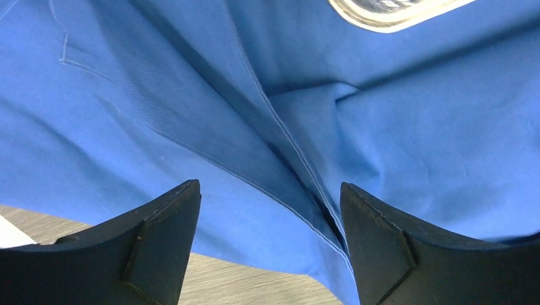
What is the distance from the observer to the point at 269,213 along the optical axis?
0.218m

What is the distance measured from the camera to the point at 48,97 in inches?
8.05

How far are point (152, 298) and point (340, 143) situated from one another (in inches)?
5.20

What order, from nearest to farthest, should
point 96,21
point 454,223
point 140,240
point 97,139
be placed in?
point 140,240, point 96,21, point 454,223, point 97,139

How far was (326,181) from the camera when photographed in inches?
7.07

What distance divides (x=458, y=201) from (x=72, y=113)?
0.875ft

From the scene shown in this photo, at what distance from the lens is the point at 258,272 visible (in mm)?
312

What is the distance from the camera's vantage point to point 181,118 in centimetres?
16.1

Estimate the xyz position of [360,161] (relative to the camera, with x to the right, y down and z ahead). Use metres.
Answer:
(0.059, 0.006, 0.188)

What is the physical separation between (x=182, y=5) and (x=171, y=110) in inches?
2.28

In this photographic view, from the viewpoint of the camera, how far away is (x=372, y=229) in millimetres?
100

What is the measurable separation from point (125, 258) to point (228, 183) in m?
0.128

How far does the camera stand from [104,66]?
0.153 metres

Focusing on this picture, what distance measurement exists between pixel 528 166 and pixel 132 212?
0.194m

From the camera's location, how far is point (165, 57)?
0.514 feet

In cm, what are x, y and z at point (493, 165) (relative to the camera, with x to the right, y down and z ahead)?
(12.5, 0.7, 15.7)

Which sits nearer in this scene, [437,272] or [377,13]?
[437,272]

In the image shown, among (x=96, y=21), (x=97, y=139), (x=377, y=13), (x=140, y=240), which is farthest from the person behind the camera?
(x=97, y=139)

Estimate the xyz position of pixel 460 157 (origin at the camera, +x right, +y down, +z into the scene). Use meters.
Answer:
(0.111, 0.003, 0.165)

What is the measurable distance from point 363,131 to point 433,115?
0.136 ft

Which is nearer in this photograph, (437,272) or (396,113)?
(437,272)

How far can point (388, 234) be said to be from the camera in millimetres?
86

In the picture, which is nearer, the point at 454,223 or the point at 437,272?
the point at 437,272
